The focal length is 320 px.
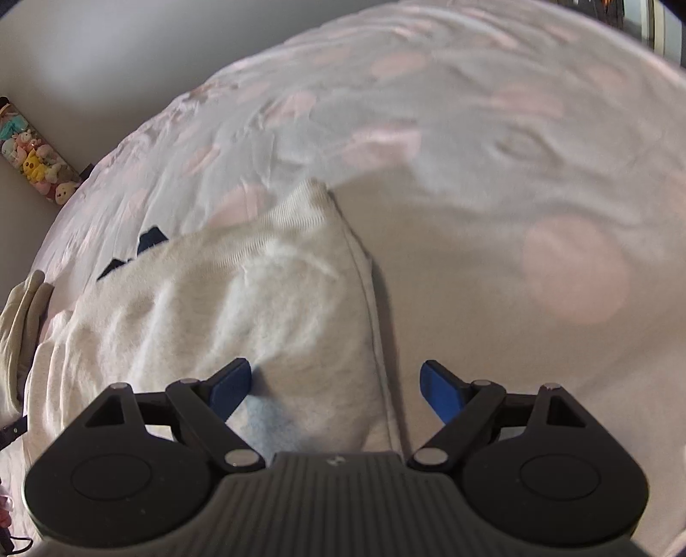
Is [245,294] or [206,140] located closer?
[245,294]

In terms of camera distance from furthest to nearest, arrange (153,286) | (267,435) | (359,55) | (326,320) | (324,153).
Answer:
(359,55) → (324,153) → (153,286) → (326,320) → (267,435)

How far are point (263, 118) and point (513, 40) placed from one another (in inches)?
14.75

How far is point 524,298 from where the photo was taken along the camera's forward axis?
0.505 ft

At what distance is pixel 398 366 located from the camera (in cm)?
16.5

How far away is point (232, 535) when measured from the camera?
36mm

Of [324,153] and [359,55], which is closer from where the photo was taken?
[324,153]

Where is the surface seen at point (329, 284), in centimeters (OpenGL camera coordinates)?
(-0.5, 0.2, -17.5)

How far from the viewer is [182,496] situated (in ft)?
0.140

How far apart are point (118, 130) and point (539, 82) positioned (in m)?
2.053

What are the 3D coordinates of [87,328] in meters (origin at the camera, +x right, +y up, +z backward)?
(-0.251, -0.040, -0.247)

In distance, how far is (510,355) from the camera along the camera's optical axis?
144 millimetres

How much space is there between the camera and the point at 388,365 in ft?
0.549

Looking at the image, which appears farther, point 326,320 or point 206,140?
point 206,140

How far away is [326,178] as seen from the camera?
263 mm

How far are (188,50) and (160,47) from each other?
0.518 ft

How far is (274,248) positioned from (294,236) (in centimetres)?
1.5

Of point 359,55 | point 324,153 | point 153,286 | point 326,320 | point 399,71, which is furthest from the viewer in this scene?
point 359,55

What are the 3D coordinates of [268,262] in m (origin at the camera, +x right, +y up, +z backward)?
(-0.042, 0.016, -0.190)

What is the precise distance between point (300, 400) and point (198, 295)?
0.373 feet

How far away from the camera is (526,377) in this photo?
0.443 feet

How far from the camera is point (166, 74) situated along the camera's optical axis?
121.8 cm

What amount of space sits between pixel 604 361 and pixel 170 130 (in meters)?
0.798
